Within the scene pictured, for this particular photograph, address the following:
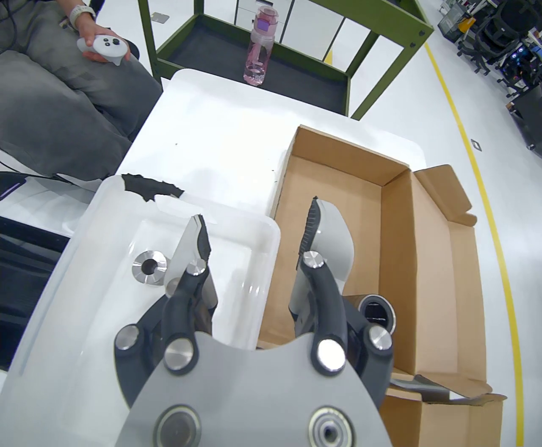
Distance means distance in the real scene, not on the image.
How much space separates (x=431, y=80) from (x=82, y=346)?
3.04 m

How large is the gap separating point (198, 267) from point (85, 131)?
518mm

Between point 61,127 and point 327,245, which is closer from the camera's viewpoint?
point 327,245

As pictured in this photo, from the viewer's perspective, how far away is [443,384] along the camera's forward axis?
0.707 feet

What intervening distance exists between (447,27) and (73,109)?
4.71m

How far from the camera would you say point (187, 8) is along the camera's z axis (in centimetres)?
149.7

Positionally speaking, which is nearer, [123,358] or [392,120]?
[123,358]

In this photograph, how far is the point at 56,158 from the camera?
0.40 meters

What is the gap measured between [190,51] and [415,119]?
176.0 centimetres

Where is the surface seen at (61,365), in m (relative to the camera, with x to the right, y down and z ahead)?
(-0.240, 0.176, 0.215)

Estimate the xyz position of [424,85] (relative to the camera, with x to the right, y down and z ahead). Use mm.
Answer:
(1566, -1282, 1852)

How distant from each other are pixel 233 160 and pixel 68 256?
0.26 meters

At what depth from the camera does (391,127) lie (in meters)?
1.47

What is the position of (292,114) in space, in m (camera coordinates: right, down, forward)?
(0.059, -0.219, 0.431)

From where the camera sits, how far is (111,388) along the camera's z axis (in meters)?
0.22

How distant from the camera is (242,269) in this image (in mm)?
299

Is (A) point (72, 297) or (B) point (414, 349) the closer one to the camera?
(A) point (72, 297)

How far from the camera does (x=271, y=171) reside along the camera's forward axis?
1.212 ft

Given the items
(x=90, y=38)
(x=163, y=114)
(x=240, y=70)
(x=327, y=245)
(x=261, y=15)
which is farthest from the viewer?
(x=240, y=70)

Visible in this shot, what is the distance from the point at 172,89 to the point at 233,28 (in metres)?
0.60

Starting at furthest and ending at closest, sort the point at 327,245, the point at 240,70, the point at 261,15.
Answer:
the point at 240,70, the point at 261,15, the point at 327,245

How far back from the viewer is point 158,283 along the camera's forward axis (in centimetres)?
25.3

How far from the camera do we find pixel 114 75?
470mm
